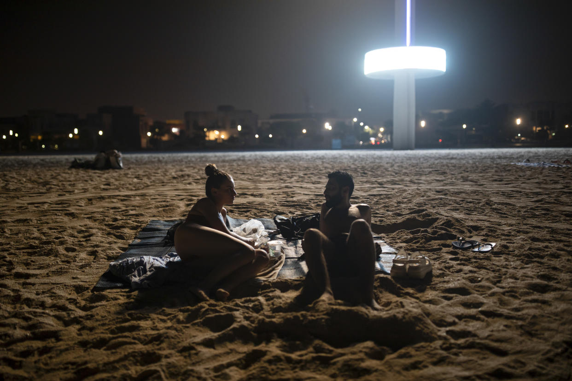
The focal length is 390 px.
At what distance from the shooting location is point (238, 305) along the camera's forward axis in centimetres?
289

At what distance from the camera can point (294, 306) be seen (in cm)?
285

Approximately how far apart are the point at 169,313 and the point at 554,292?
2897mm

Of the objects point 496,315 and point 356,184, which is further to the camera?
point 356,184

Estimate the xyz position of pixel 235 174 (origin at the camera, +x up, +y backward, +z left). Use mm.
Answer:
(504, -12141, 1569)

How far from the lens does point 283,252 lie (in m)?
4.03

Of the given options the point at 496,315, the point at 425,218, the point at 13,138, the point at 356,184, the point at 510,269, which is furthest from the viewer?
the point at 13,138

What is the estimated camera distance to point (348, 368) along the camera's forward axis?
83.6 inches

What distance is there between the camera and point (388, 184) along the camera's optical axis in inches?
358

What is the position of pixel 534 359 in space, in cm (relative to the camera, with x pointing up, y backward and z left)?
(-92, -215, -136)

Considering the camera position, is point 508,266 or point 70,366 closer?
point 70,366

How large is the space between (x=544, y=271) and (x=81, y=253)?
4.52 metres

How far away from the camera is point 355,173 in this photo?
11.7 meters

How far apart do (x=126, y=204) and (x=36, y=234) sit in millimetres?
2061

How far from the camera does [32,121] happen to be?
59.2 metres

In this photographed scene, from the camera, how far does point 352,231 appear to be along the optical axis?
2943mm

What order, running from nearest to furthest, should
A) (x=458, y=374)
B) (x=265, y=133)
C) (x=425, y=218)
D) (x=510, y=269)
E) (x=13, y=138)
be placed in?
(x=458, y=374) < (x=510, y=269) < (x=425, y=218) < (x=13, y=138) < (x=265, y=133)

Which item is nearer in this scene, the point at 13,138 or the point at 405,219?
the point at 405,219

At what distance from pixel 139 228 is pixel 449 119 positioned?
208 feet

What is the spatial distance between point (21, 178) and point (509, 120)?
6909cm

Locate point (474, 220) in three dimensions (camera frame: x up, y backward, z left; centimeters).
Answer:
(-41, -534, -255)

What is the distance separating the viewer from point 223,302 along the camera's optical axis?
2947 millimetres

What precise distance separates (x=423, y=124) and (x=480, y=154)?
135ft
